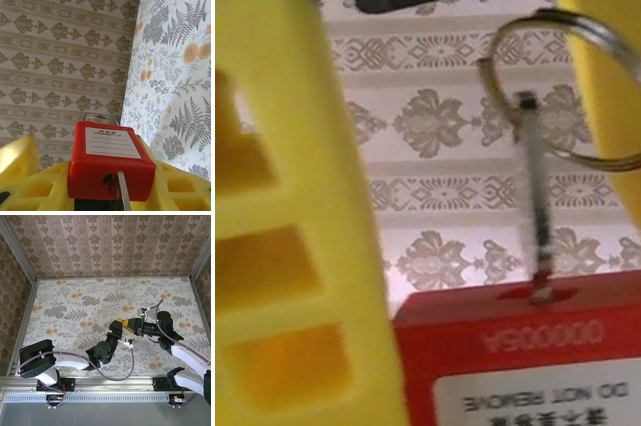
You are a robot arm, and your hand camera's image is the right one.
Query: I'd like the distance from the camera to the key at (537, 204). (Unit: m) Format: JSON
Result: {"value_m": 0.074}
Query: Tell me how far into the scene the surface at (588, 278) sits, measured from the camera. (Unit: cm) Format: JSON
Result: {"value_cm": 7.8}
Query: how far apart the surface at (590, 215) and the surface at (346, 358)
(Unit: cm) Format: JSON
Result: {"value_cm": 58.2}
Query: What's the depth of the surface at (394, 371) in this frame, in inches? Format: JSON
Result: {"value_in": 2.4}
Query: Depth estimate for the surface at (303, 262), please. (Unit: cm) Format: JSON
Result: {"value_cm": 5.6}
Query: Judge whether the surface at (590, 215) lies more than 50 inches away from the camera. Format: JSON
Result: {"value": false}
